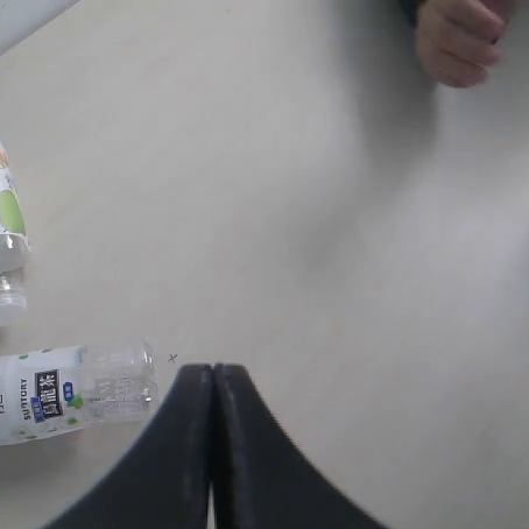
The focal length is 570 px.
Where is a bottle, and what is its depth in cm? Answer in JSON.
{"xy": [47, 393], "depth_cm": 40.5}
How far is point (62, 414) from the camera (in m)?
0.408
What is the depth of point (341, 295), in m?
0.516
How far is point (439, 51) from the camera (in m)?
0.498
